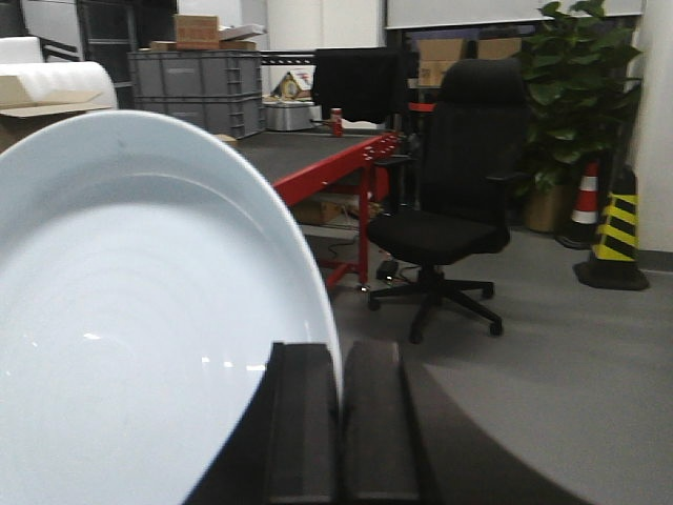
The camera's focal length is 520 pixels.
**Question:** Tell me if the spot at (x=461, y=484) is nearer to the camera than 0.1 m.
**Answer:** yes

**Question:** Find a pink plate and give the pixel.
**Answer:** I don't see any pink plate in this image.

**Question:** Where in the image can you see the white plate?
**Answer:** (x=138, y=317)

